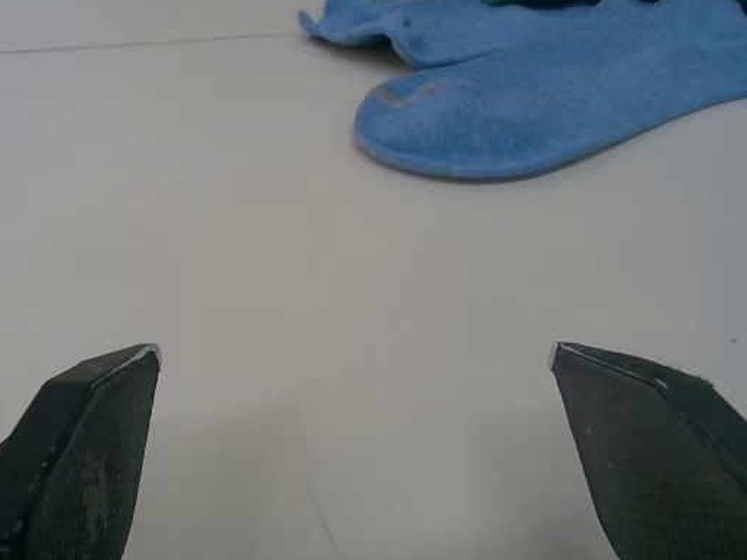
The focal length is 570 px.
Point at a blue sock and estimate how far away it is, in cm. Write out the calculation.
Location: (453, 26)
Edge pixels: (300, 24), (548, 32)
Size in pixels = √((548 - 300)² + (32 - 24)²) = 248 px
Real size ≈ 12.3 cm
Distance = focal length · real size / size in pixels = 570 · 12.3 / 248 = 28.3 cm
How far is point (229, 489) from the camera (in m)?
0.11
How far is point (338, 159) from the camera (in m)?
0.21
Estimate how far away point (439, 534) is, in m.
0.11
